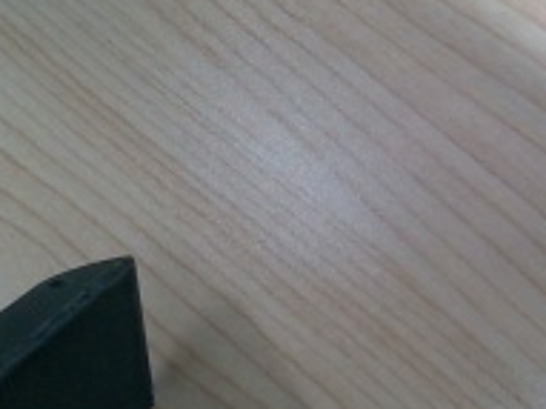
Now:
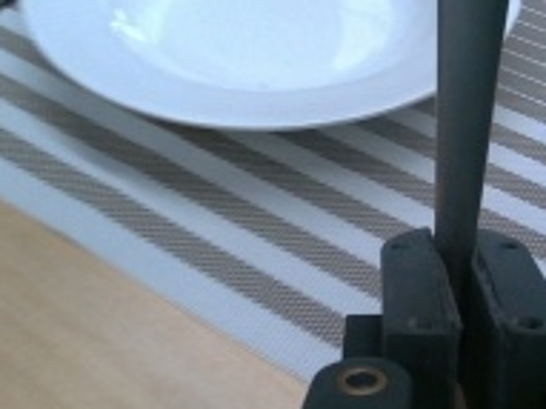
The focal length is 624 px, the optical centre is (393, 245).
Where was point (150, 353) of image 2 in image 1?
out of view
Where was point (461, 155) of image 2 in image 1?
moved
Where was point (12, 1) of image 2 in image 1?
out of view
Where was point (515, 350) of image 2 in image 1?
on the gripper
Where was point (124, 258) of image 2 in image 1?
out of view
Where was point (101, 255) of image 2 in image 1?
out of view
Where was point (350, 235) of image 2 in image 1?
out of view
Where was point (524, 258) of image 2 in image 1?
on the gripper
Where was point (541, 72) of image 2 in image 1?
out of view
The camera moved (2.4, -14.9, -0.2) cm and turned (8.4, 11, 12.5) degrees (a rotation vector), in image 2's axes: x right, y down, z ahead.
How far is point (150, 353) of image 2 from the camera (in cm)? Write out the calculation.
Same point in image 1: out of view, so can't triangulate
Depth ≈ 19.8 cm
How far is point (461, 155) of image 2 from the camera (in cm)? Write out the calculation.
Same point in image 1: it moved, so can't triangulate
Depth ≈ 8.1 cm
